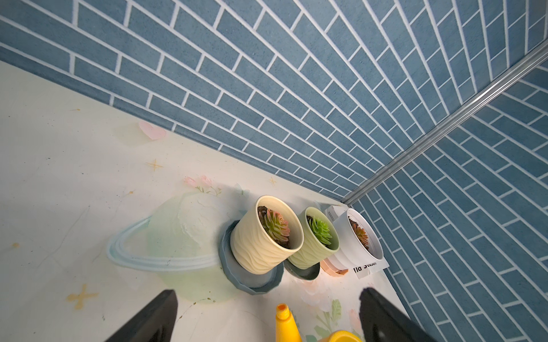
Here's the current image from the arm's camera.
**Give me the depth of point (449, 111). Report lengths in centimetres.**
65.7cm

**Point (120, 196) — depth? Report lengths in centimetres.**
29.5cm

**What depth does the camera see point (456, 217) at? Report lengths in centimetres.**
62.1cm

**Tell me the distance from the viewpoint to point (402, 97). Report lengths in centimetres.**
57.7cm

